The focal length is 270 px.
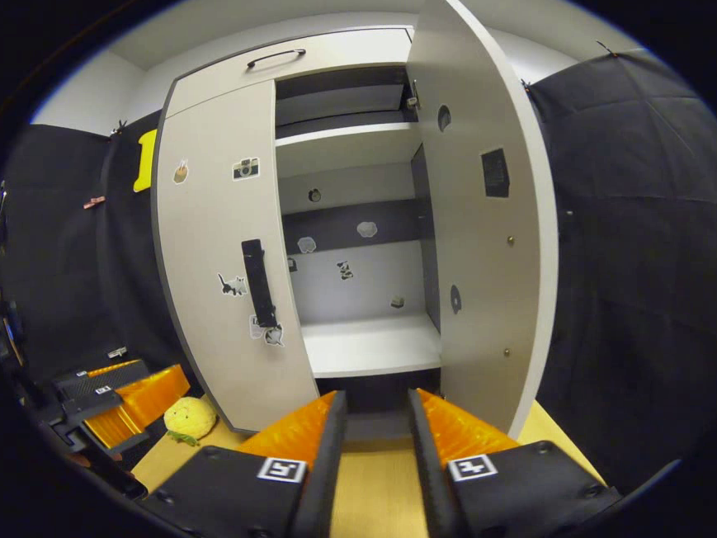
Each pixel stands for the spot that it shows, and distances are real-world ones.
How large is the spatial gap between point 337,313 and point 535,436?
0.623 m

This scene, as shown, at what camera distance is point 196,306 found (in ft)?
1.325

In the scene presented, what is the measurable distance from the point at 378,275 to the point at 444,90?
531mm

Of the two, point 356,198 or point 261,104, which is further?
point 356,198

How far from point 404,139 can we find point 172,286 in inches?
20.58

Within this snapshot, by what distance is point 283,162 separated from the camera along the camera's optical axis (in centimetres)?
51.3

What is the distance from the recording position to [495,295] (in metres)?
0.198

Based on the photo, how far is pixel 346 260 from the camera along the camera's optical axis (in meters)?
0.682

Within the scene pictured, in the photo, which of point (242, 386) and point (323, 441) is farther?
point (242, 386)

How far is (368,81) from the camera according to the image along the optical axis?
0.427 metres

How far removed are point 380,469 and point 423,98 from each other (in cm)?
78.6

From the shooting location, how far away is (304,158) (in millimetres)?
503

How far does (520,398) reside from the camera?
0.486ft

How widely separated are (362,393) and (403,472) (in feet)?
0.859

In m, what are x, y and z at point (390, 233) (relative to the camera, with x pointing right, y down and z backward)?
(0.081, -0.104, -0.662)

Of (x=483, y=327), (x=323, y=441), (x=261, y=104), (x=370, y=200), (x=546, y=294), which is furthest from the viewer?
(x=370, y=200)

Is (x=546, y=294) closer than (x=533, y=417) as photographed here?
Yes

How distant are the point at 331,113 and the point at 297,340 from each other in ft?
2.076

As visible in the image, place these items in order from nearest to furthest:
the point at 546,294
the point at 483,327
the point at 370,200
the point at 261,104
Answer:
the point at 546,294 < the point at 483,327 < the point at 261,104 < the point at 370,200

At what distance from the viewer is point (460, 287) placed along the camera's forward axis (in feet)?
0.966

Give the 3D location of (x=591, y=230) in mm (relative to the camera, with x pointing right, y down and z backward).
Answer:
(847, -168, -674)

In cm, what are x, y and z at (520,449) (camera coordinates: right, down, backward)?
(5.5, 7.1, -5.7)

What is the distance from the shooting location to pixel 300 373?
17.65 inches
